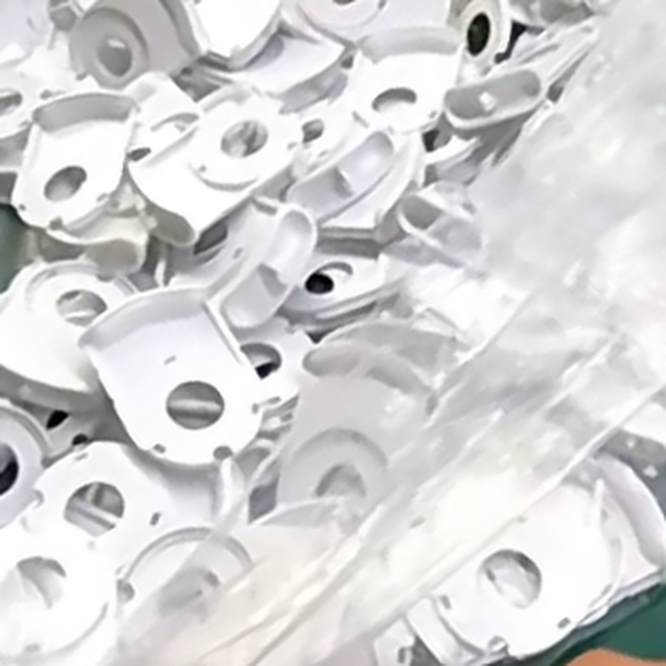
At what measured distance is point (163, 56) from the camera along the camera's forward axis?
0.65m

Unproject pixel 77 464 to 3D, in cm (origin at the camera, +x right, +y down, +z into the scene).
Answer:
(-10.3, 5.3, 49.4)

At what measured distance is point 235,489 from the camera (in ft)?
1.58

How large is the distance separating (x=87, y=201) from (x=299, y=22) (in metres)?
0.16

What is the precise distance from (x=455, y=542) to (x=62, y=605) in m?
0.14

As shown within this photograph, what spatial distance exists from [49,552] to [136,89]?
0.942 ft

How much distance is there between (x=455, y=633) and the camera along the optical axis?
17.24 inches

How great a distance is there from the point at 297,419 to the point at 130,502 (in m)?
0.07

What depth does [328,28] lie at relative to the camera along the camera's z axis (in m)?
0.67

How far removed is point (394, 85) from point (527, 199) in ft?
0.54

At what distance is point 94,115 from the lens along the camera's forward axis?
62.5 cm

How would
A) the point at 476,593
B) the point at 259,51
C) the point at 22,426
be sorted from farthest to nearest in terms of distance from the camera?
the point at 259,51, the point at 22,426, the point at 476,593

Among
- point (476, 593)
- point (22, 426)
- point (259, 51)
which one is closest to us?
point (476, 593)

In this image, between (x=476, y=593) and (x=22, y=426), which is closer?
(x=476, y=593)

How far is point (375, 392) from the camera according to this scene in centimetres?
48.7

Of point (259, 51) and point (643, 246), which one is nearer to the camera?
point (643, 246)

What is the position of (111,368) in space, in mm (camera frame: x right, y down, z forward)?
(-92, 15, 508)

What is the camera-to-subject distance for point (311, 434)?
49.4cm

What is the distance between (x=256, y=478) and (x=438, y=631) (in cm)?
10.1

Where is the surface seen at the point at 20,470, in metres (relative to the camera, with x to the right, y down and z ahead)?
(-0.129, 0.056, 0.504)

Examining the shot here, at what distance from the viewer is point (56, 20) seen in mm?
720

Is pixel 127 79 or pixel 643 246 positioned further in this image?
pixel 127 79

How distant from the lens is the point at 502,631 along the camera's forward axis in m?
0.44
